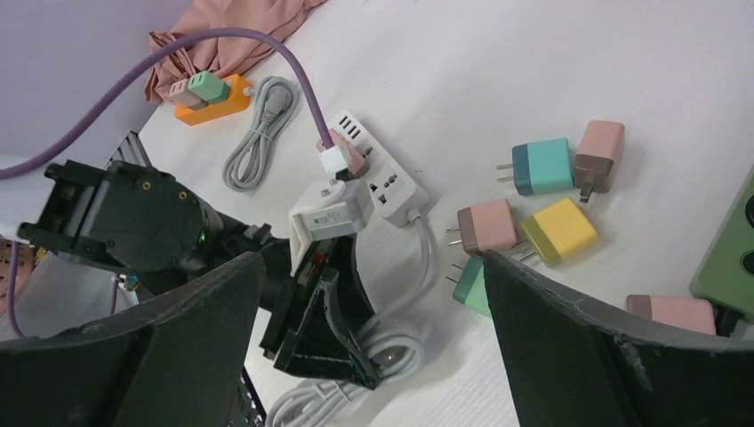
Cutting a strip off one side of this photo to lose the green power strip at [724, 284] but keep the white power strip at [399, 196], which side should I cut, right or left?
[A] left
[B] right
B
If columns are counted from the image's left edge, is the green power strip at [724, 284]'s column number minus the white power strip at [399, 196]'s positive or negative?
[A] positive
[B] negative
A
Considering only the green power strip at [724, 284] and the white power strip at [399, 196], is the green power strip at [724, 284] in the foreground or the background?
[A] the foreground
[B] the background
A
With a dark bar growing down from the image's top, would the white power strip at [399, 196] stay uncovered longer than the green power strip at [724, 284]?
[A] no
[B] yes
A
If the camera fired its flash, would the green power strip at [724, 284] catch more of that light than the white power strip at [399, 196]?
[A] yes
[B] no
A
